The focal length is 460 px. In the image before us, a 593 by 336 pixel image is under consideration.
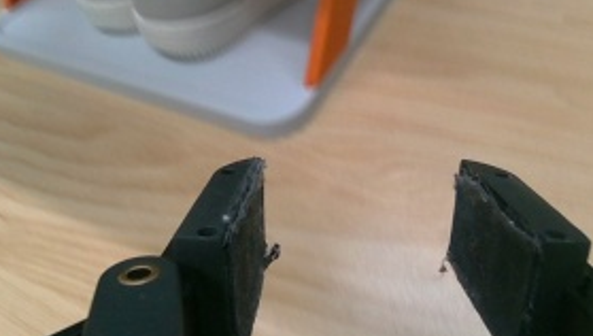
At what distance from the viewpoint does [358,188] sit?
0.666 ft

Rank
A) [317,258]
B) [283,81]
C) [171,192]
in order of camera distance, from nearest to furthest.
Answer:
[317,258] → [171,192] → [283,81]

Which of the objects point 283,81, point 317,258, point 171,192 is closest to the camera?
point 317,258

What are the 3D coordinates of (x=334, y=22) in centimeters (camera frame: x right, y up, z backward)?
(1.9, 7.0, -22.2)

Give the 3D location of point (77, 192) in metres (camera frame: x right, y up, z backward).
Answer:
(-0.105, -0.012, -0.227)

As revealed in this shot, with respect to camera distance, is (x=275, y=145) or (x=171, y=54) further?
(x=171, y=54)

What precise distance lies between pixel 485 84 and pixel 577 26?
70 millimetres

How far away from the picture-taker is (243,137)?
0.760ft

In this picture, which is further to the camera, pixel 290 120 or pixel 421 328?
pixel 290 120

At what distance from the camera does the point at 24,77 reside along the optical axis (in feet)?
0.958

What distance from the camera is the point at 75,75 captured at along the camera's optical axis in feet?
0.920

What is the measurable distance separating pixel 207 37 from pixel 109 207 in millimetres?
101

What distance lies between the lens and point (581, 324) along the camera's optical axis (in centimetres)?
6.9

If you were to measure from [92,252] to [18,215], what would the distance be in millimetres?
49

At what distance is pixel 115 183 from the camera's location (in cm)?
22.6

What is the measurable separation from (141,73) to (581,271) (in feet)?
0.802

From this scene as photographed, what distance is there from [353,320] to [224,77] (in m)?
0.145

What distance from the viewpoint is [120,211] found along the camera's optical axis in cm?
21.5

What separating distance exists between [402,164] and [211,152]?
0.093 m

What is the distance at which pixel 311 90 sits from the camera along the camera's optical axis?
0.229 meters

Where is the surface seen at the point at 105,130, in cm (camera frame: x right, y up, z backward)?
(-10.1, 2.0, -25.1)

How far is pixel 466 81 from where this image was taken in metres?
0.233

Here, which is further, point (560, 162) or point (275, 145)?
point (275, 145)
